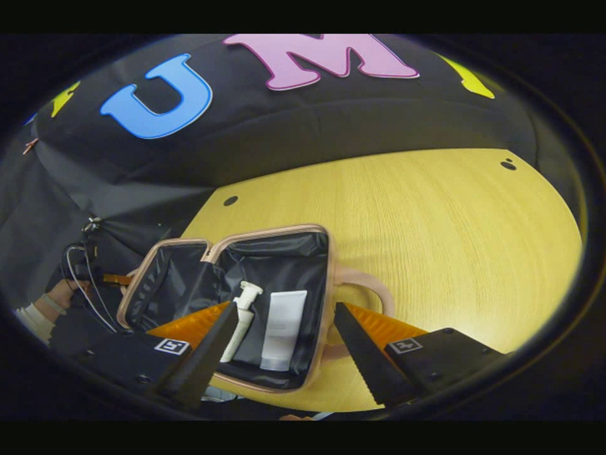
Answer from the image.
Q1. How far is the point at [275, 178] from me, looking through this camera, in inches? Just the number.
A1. 24.0

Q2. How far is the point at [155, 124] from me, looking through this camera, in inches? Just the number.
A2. 13.2

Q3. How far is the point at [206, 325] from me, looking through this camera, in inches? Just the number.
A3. 3.8

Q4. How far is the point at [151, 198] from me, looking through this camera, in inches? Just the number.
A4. 20.4

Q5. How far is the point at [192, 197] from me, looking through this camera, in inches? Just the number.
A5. 24.5

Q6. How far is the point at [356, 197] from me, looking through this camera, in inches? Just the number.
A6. 17.1

